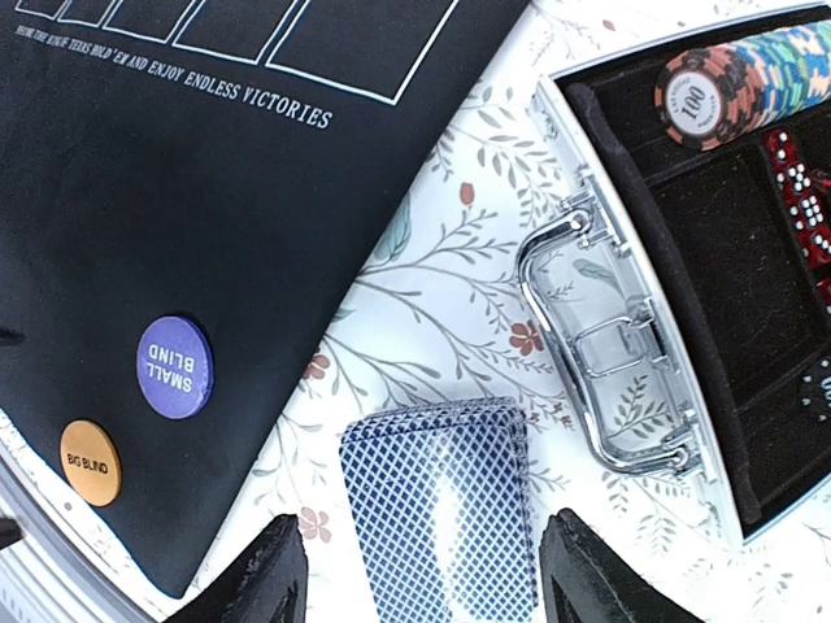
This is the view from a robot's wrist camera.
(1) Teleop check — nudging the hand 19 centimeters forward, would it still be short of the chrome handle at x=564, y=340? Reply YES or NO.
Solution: NO
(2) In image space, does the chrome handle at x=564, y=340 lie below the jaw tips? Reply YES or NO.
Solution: NO
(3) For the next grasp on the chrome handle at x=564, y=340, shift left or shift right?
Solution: right
